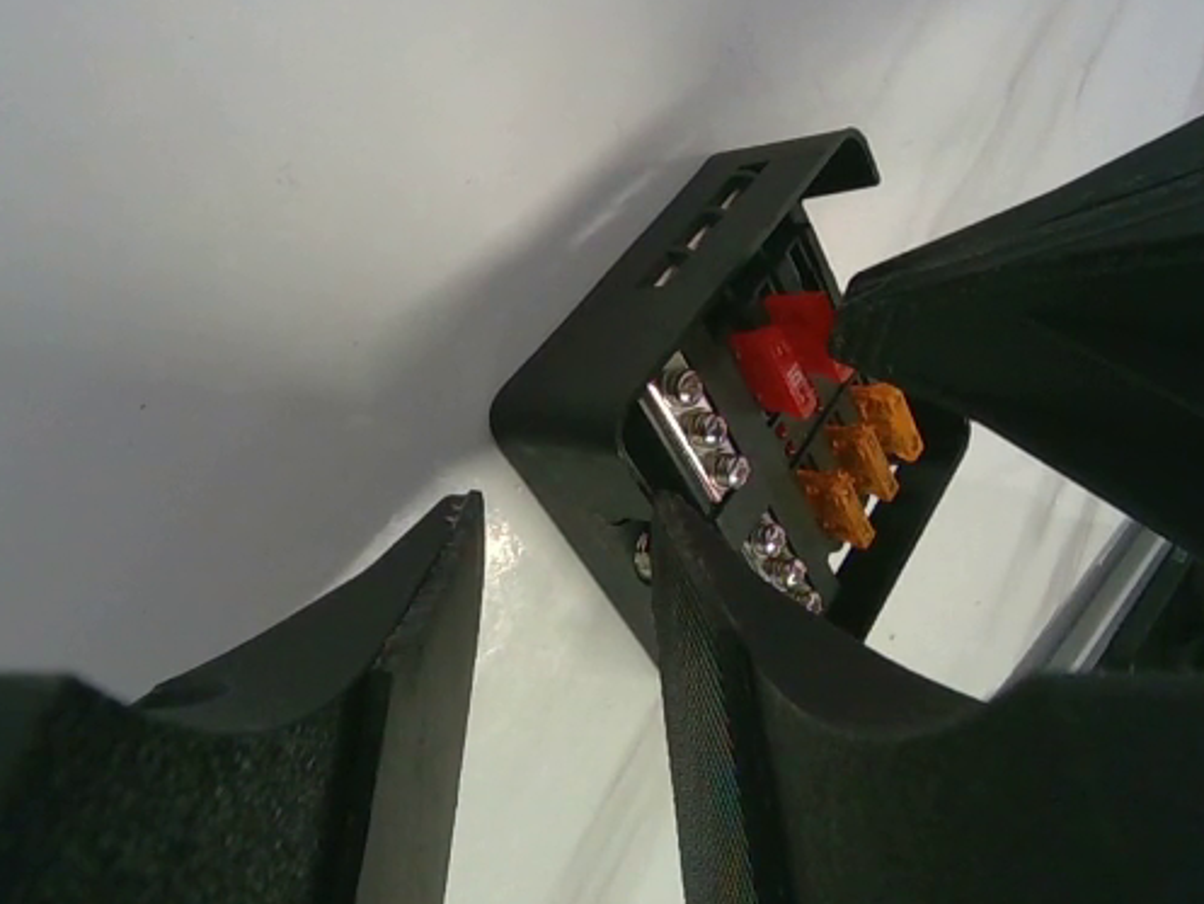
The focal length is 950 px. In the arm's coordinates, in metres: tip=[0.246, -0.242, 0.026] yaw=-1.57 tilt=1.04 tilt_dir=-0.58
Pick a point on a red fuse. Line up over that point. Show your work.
Red fuse: at (769, 362)
Where the gripper would land: (453, 490)
Gap right in the picture ≈ 0.045 m
Gap up in the picture ≈ 0.022 m
Picture right, in the arm's axes = (cos(yaw), sin(yaw)) = (cos(-1.57), sin(-1.57)) = (0.001, -1.000)
Picture up, in the arm's axes = (-sin(yaw), cos(yaw)) = (1.000, 0.001)
Move = gap right * picture right + gap up * picture up = 0.045 * (0.001, -1.000) + 0.022 * (1.000, 0.001) = (0.022, -0.045) m
Goal = tip + move = (0.246, -0.242) + (0.022, -0.045) = (0.268, -0.287) m
Distance to move = sqrt(0.022^2 + (-0.045)^2) = 0.050 m
Lined up before the move (within 0.02 m)? 0.050 >= 0.02, so no
